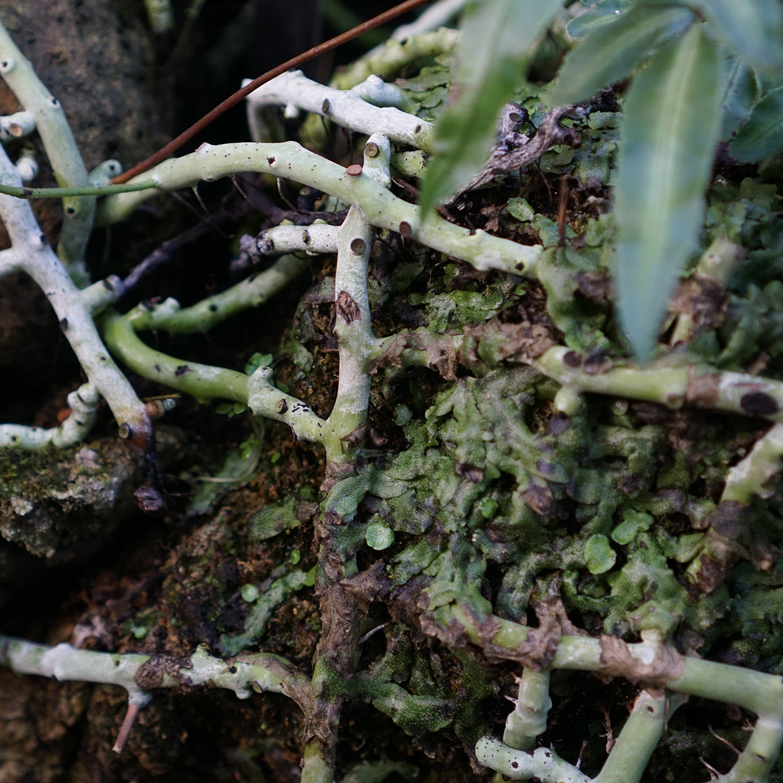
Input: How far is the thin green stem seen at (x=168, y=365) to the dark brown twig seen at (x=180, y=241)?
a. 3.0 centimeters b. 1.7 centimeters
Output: a
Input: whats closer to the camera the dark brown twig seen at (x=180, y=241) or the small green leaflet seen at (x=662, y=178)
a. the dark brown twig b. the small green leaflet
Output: b
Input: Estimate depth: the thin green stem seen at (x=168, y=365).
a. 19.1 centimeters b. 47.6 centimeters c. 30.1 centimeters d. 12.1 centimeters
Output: a
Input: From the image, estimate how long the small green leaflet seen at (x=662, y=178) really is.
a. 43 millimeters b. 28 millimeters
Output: a
